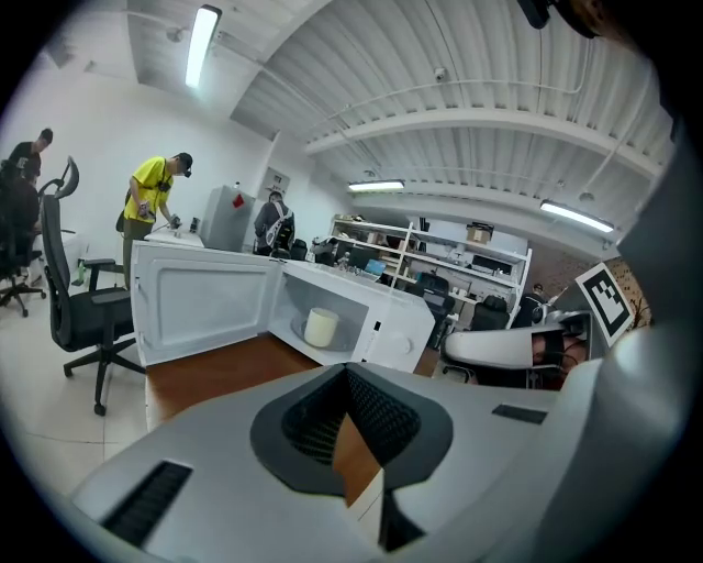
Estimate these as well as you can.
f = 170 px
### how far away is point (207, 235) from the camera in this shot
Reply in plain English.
Point (207, 235) appears at a camera distance of 1.73m.

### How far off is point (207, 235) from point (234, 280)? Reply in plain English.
The estimated distance from point (207, 235) to point (234, 280) is 2.16m.

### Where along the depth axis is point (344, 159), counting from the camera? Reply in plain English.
The distance from the camera to point (344, 159) is 3.00m.

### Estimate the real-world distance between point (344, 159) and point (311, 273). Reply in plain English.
A straight line from point (344, 159) to point (311, 273) would be 3.53m long.

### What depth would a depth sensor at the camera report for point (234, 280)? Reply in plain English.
From where the picture was taken, point (234, 280) is about 0.36m away.

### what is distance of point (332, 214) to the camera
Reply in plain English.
The estimated depth of point (332, 214) from the camera is 4.05m.

